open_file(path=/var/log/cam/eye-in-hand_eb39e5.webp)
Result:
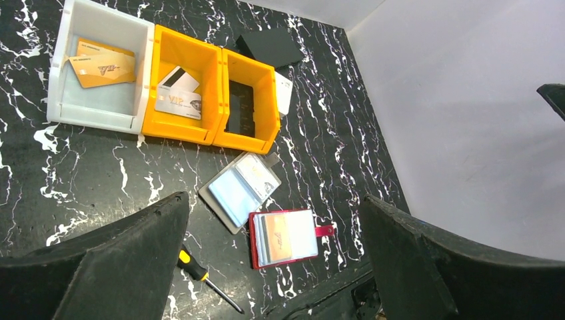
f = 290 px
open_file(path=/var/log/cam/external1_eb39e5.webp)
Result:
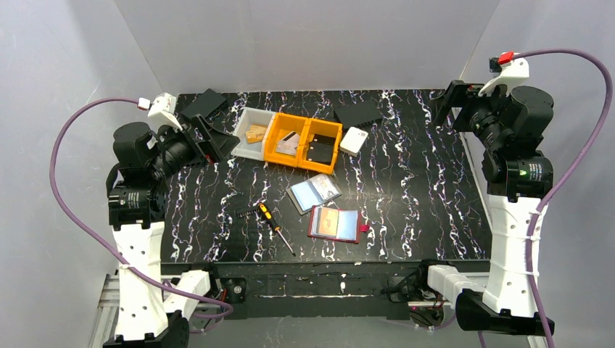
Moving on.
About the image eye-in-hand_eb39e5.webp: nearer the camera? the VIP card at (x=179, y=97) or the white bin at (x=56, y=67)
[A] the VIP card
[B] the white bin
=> [B] the white bin
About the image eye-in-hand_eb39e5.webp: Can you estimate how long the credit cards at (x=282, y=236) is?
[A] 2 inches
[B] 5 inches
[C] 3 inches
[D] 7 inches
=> [C] 3 inches
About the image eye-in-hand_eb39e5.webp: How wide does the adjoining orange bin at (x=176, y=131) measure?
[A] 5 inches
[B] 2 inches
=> [A] 5 inches
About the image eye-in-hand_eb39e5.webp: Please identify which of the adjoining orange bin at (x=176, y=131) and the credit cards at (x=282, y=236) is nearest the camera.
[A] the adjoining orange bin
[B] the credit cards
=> [A] the adjoining orange bin
